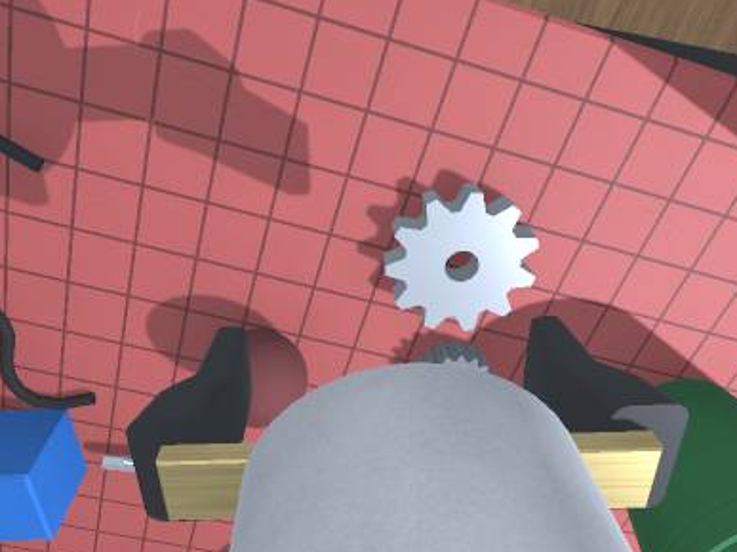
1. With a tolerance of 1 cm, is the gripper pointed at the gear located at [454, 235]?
No.
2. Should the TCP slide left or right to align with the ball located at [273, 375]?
Left, that's it.
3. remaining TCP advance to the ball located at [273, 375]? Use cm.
Approx. 4.3 cm.
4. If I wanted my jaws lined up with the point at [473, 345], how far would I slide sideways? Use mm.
Around 45 mm right.
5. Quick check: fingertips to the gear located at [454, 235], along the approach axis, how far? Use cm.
That'd be 6.5 cm.
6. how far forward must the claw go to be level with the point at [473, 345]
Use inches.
It's 3.1 in.
